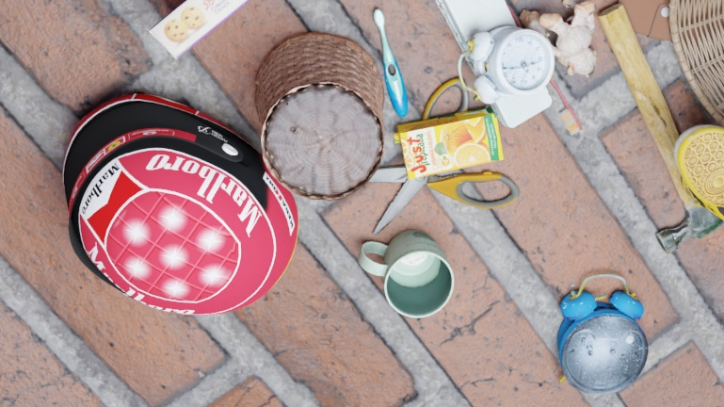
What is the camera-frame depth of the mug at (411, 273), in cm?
104.8
